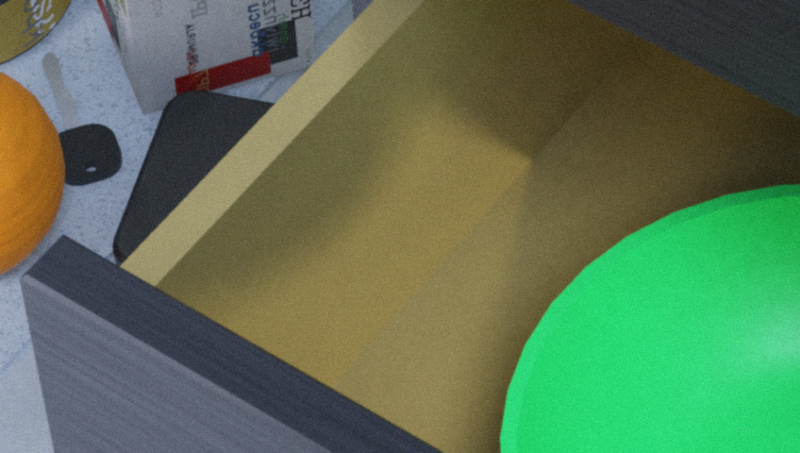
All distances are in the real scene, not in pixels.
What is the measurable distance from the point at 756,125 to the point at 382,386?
0.348ft

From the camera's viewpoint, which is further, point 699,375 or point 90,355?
point 699,375

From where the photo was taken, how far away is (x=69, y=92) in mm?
1058

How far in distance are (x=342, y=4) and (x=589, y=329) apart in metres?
0.427

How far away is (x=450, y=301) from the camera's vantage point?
2.306 feet

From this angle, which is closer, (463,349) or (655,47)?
(463,349)

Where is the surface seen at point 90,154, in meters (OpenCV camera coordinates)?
(-0.096, -0.022, 1.041)

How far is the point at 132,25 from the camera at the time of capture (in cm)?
102.0

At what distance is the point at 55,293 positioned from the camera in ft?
1.889

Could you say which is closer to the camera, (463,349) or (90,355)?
(90,355)

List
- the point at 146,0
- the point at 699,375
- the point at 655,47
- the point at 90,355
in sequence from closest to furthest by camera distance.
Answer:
the point at 90,355 < the point at 699,375 < the point at 655,47 < the point at 146,0

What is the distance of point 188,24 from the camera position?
1.029 m

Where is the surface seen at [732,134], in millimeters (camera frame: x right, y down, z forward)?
(72, -20, 729)

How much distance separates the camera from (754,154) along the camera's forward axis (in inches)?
28.54

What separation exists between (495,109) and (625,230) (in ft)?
0.136

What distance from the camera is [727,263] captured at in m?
0.680

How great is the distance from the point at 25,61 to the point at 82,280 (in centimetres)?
50.1

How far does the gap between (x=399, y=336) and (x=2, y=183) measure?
0.989ft

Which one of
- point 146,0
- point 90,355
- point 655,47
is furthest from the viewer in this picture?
point 146,0

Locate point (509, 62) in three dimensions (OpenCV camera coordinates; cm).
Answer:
(2.3, -3.4, 69.1)

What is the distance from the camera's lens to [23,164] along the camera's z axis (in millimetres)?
978

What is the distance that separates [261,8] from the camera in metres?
1.035

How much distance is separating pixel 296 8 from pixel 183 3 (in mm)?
39
